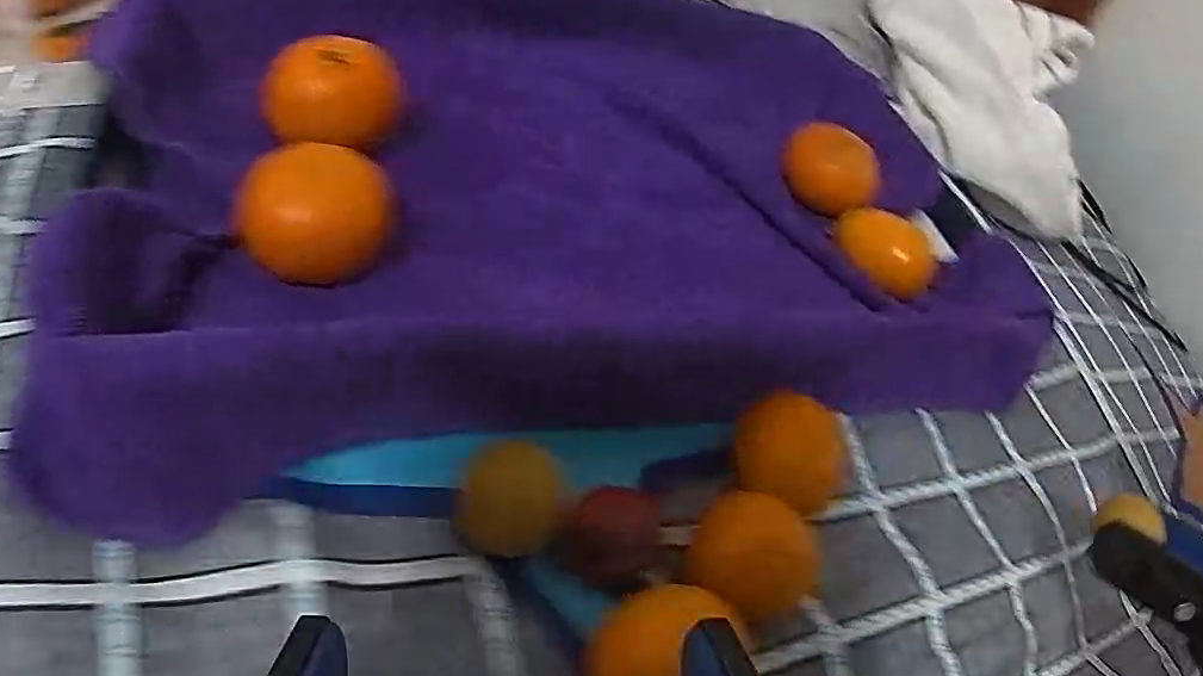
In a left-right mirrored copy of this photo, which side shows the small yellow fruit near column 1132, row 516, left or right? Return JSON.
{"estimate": "left"}
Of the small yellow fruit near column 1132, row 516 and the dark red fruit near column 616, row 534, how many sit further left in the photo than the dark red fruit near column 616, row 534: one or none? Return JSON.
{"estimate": "none"}
